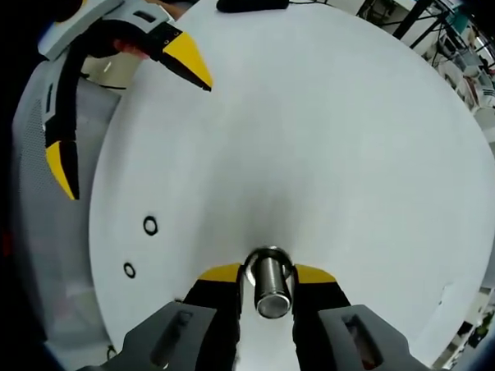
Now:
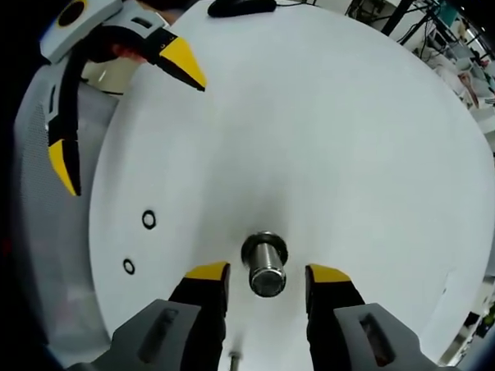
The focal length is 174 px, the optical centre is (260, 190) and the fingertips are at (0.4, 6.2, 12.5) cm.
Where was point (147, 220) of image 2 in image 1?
[148, 226]
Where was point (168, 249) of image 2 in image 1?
[170, 255]
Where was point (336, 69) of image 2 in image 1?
[345, 70]
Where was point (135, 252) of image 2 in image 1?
[136, 256]
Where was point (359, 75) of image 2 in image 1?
[369, 77]
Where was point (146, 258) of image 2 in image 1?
[147, 262]
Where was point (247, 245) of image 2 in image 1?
[252, 256]
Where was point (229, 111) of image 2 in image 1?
[235, 112]
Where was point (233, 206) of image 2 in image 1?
[237, 212]
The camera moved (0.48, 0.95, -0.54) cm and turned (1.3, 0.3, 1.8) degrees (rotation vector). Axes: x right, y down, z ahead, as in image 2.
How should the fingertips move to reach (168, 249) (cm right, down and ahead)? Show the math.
Same point in image 1: (170, 255)
Lens distortion: large, but it mostly cancels out here
Corrected for the turn = (170, 255) rotated by (-1.3, -0.3, -1.8) degrees = (170, 263)
Disparity in y = 263 - 249 = 14 px
Pixels from centre = 263 - 190 = 73 px
Depth = (focal length * move down - pixels from centre * move ahead) / disparity = (174 * 0.95 - 73 * (-0.54)) / 14 = (165.3 - (-39.42)) / 14 = 204.72 / 14 = 14.6 cm
Right of the camera ≈ -8.9 cm
Down from the camera ≈ 5.7 cm
From the fingertips = (right, down, depth) - fingertips = (-8.9, 5.7, 14.6) - (0.4, 6.2, 12.5) = (-9.3, -0.5, 2.1) cm
Is that point where the fingertips would close? no
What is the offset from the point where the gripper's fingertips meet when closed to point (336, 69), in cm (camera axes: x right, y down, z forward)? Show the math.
Same point in image 1: (345, 70)
Lens distortion: too large to triangulate
Depth by eye ≈ 16.7 cm
Right of the camera ≈ 9.7 cm
Down from the camera ≈ -15.4 cm
From the fingertips = (right, down, depth) - fingertips = (9.7, -15.4, 16.7) - (0.4, 6.2, 12.5) = (9.3, -21.6, 4.2) cm
Is that point where the fingertips would close? no
